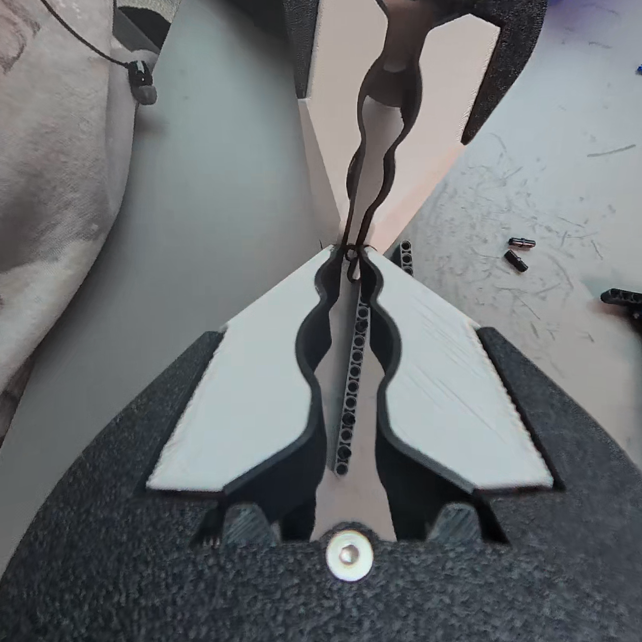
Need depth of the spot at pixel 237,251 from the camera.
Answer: approximately 9.1 inches
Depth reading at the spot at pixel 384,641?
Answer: approximately 1.8 inches
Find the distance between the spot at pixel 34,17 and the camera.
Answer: approximately 7.1 inches
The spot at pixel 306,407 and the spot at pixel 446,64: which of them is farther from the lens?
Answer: the spot at pixel 446,64
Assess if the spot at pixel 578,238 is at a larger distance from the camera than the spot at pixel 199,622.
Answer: yep
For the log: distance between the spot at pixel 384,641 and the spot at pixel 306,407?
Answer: approximately 1.5 inches
